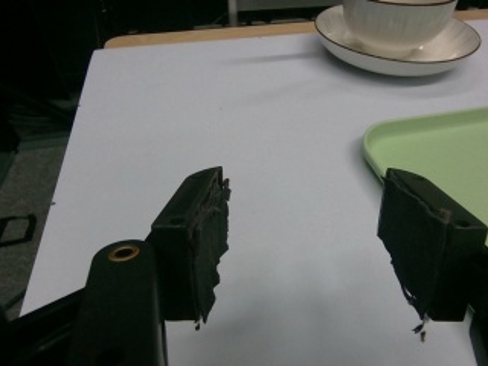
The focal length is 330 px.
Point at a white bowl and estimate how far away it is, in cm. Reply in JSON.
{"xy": [392, 26], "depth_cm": 32.8}
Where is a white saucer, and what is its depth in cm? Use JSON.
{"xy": [415, 64], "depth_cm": 31.1}
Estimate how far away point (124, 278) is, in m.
0.063
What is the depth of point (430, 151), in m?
0.251
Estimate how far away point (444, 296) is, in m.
0.077
